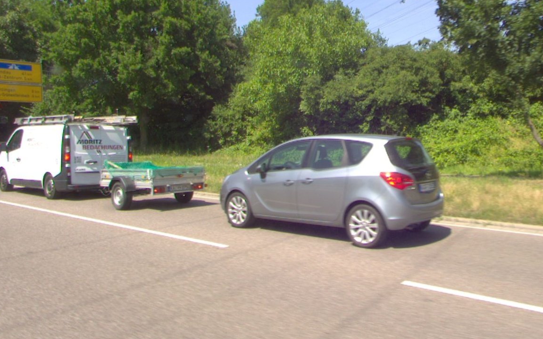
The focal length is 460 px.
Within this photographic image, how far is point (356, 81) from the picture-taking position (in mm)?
19977

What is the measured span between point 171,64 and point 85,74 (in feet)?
17.8

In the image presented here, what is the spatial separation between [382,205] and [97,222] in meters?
5.53

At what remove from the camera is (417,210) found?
249 inches

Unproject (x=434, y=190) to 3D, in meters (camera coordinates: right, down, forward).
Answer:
(2.47, 0.32, 6.80)

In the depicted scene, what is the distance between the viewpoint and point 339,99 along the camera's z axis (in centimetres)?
2062

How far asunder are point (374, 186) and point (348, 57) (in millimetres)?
17649

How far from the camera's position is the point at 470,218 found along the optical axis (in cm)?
850

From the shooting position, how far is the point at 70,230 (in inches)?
333

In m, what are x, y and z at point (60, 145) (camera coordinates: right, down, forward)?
(-5.31, -0.61, 12.83)

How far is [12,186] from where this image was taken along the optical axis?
15.3 m

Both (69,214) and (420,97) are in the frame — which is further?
(420,97)

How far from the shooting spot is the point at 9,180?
15.1m

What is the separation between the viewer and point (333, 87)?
21.0 metres

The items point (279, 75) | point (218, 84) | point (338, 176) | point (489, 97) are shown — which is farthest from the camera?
point (218, 84)

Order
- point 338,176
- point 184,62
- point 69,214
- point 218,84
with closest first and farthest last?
point 338,176 → point 69,214 → point 218,84 → point 184,62

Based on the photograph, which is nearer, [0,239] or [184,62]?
[0,239]

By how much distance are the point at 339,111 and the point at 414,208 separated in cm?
1533

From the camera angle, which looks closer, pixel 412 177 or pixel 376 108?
pixel 412 177

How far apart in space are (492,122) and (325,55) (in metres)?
8.38

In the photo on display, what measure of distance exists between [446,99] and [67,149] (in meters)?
16.4

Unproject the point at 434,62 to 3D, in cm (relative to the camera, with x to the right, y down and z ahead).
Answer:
(746, -469, 2014)

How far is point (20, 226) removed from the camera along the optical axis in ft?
29.5
